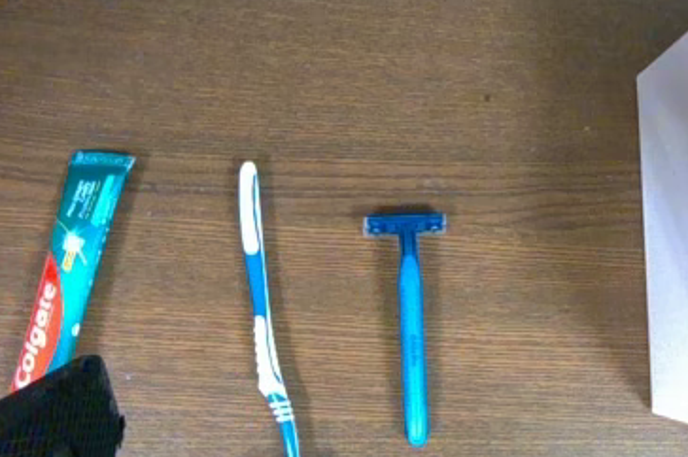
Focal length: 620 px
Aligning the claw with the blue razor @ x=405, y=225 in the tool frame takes 6 mm left and 94 mm down.
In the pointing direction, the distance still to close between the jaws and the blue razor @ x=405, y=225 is 203 mm.
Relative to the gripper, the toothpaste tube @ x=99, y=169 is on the left.
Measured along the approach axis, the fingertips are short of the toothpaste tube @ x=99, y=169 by 210 mm.
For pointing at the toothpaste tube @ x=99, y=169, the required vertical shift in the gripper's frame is down.
